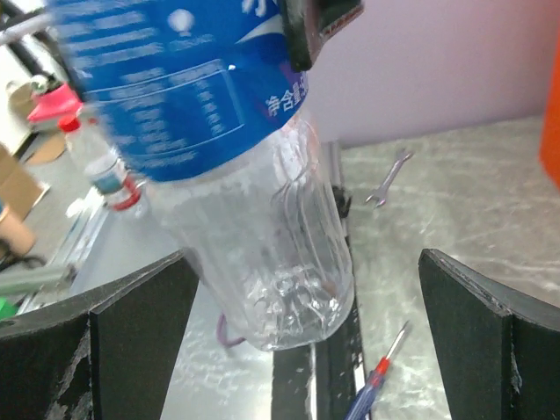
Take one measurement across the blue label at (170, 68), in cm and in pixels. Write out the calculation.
Physical size ≈ 4.9 cm
Edge pixels: (88, 100), (280, 26)
Size in pixels = sqrt((280 - 88)^2 + (100 - 26)^2) = 206 px
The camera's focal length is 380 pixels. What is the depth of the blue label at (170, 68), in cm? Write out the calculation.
Distance = focal length * physical size / size in pixels = 380 * 4.9 / 206 = 9.0 cm
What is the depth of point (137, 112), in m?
0.091
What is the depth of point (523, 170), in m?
0.677
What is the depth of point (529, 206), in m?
0.616
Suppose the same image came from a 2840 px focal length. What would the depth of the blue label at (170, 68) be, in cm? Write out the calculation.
Distance = focal length * physical size / size in pixels = 2840 * 4.9 / 206 = 67.6 cm
